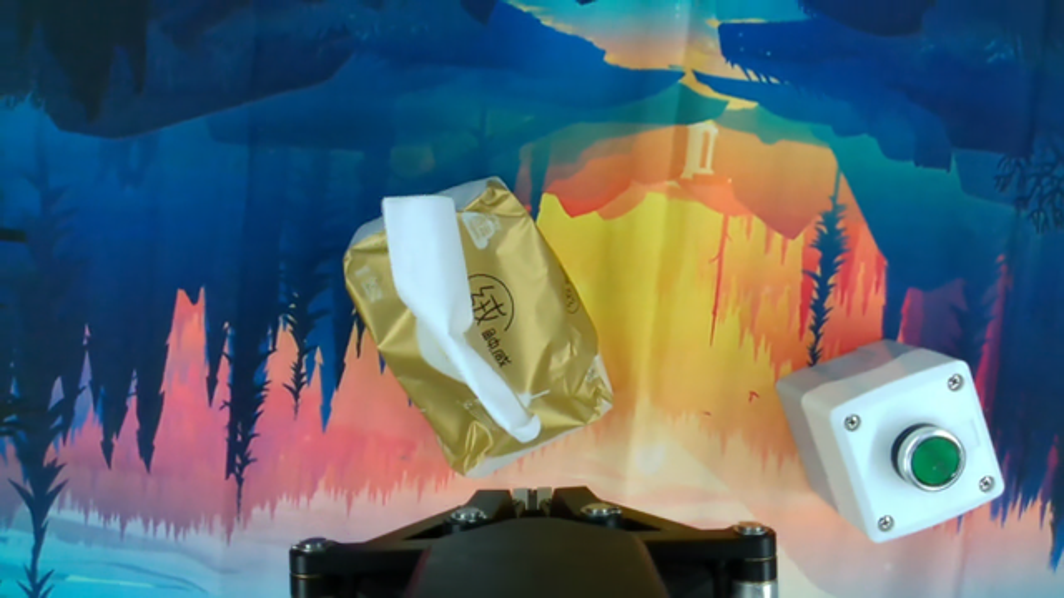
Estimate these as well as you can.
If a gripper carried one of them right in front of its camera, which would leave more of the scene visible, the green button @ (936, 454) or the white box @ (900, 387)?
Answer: the green button
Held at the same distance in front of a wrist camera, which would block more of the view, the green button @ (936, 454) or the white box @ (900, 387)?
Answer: the white box
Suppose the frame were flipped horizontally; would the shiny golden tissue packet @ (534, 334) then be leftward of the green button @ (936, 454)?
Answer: no
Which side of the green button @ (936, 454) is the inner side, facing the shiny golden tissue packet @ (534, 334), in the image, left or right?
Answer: left
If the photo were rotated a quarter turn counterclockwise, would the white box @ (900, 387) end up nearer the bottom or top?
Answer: top
